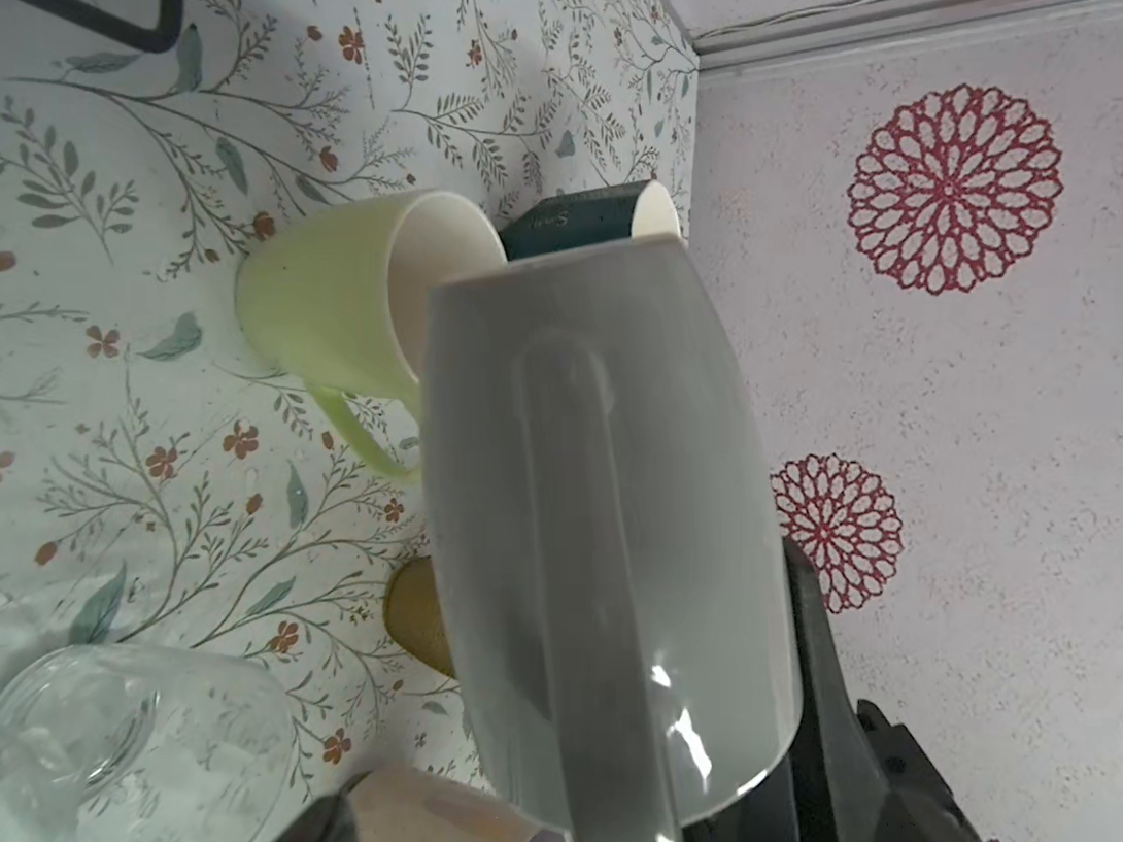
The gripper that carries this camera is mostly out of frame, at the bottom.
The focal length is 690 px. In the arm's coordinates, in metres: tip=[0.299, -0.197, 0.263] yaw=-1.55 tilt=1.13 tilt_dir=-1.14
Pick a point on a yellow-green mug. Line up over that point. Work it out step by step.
Yellow-green mug: pixel (338, 284)
Where the gripper would land: (620, 835)
Gap right in the picture ≈ 0.117 m (measured in the arm's xy plane; from this camera angle, the point appears left of the landing spot)
Gap up in the picture ≈ 0.090 m
Picture right, in the arm's axes = (cos(yaw), sin(yaw)) = (cos(-1.55), sin(-1.55)) = (0.021, -1.000)
Picture up, in the arm's axes = (-sin(yaw), cos(yaw)) = (1.000, 0.021)
Move = gap right · picture right + gap up · picture up = 0.117 · (0.021, -1.000) + 0.090 · (1.000, 0.021) = (0.092, -0.115) m
Goal = tip + move = (0.299, -0.197) + (0.092, -0.115) = (0.391, -0.312) m
Length of the move = √(0.092² + (-0.115)²) = 0.147 m
Lined up before the move (within 0.02 m)? 0.147 ≥ 0.02, so no
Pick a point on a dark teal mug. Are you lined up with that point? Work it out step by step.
Dark teal mug: pixel (619, 212)
Where the gripper would land: (620, 835)
Gap right in the picture ≈ 0.310 m
Gap up in the picture ≈ 0.149 m
Picture right, in the arm's axes = (cos(yaw), sin(yaw)) = (cos(-1.55), sin(-1.55)) = (0.021, -1.000)
Picture up, in the arm's axes = (-sin(yaw), cos(yaw)) = (1.000, 0.021)
Move = gap right · picture right + gap up · picture up = 0.310 · (0.021, -1.000) + 0.149 · (1.000, 0.021) = (0.156, -0.307) m
Goal = tip + move = (0.299, -0.197) + (0.156, -0.307) = (0.455, -0.504) m
Length of the move = √(0.156² + (-0.307)²) = 0.344 m
Lined up (within 0.02 m)? 0.344 ≥ 0.02, so no
